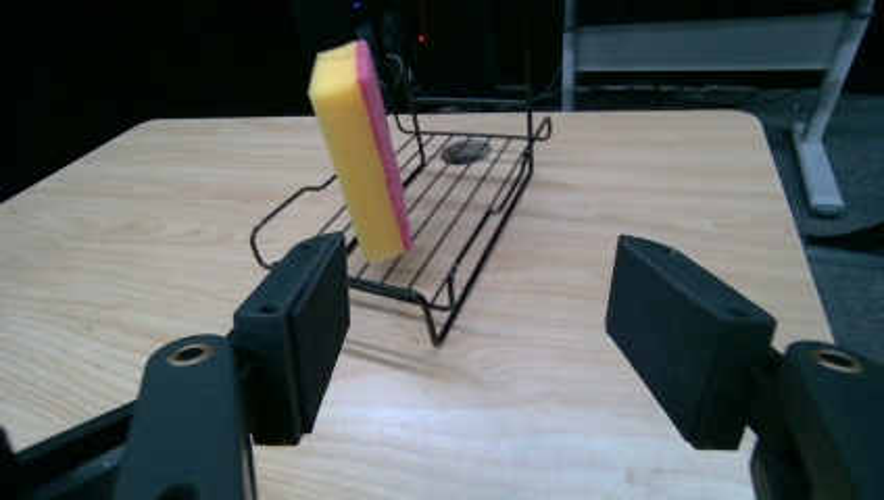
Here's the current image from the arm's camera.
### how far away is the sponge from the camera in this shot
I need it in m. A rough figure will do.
approximately 0.23 metres

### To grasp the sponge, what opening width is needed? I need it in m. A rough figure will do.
approximately 0.03 metres

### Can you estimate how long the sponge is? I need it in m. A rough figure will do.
approximately 0.12 metres

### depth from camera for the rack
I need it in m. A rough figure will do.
approximately 0.39 metres

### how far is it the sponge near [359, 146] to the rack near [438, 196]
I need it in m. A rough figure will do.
approximately 0.16 metres

